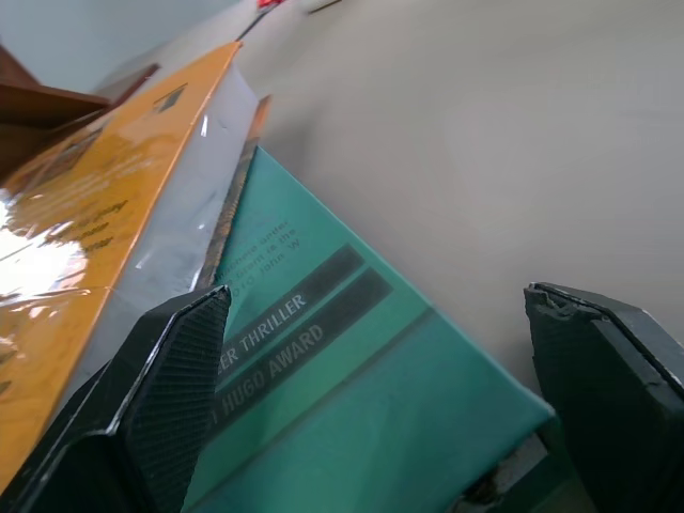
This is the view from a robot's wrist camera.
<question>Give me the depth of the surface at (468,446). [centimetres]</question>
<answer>about 7.4 centimetres</answer>
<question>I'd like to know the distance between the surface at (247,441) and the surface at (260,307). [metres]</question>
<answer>about 0.035 metres</answer>
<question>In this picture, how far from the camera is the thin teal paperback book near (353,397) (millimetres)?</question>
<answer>about 91 millimetres</answer>
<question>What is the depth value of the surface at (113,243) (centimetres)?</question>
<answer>about 12.3 centimetres</answer>
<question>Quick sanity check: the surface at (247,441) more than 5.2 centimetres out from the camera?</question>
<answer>yes</answer>
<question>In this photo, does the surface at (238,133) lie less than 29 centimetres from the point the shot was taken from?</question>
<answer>yes</answer>
